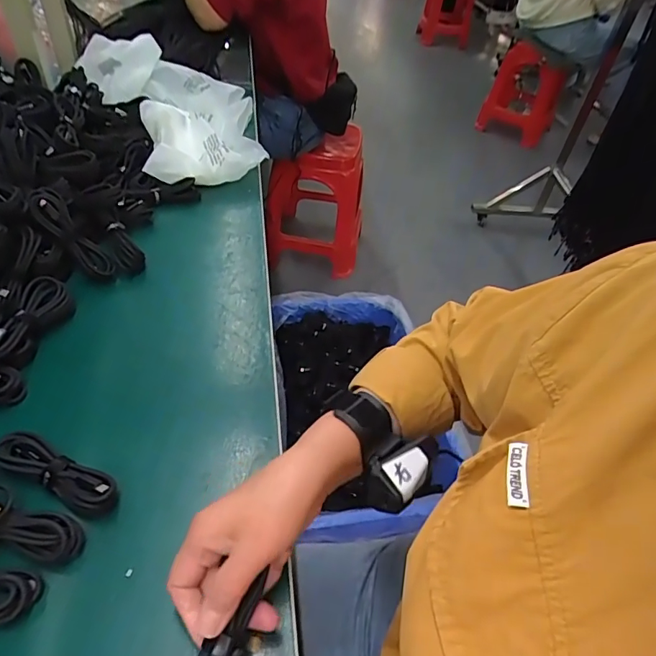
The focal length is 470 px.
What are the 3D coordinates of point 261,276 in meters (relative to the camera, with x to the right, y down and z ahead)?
(-0.078, -0.060, 0.557)

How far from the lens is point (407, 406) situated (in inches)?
14.50

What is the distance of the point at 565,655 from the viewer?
17.7 centimetres

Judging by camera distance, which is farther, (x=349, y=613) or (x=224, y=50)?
(x=224, y=50)

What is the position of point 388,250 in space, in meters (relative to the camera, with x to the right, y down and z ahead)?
(0.238, -0.302, 1.851)

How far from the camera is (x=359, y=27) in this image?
2.28 metres

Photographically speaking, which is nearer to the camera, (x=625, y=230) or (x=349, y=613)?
(x=349, y=613)

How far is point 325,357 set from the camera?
118.9cm

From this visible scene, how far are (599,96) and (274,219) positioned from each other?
140.6 centimetres

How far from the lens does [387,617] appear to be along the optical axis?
41.4 cm

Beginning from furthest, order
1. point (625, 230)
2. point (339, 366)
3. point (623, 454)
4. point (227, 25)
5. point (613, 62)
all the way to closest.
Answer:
point (613, 62)
point (625, 230)
point (339, 366)
point (227, 25)
point (623, 454)

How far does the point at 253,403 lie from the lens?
0.45m

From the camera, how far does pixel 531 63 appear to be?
6.275ft

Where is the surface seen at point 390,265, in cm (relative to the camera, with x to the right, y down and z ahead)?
(24.3, -24.3, 185.1)

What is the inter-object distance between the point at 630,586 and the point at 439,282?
1.77m

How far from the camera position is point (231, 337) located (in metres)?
0.51

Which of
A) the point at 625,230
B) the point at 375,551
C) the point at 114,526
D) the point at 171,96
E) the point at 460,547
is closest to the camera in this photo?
the point at 460,547

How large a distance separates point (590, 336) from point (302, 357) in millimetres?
945

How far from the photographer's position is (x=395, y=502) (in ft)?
1.06

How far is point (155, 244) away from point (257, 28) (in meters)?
0.73

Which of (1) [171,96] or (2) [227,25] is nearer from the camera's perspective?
(1) [171,96]

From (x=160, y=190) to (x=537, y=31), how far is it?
4.838 ft

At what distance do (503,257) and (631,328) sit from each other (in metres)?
1.78
